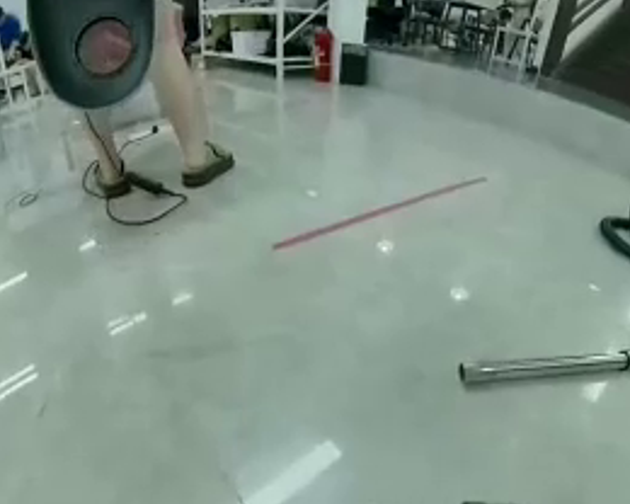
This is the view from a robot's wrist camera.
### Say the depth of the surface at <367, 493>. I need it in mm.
407 millimetres

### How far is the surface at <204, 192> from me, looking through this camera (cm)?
123.0 centimetres

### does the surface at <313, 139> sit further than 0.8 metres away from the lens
yes

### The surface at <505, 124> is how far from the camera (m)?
2.223 metres

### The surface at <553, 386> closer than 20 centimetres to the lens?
no

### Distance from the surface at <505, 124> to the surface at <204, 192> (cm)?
197.7 centimetres

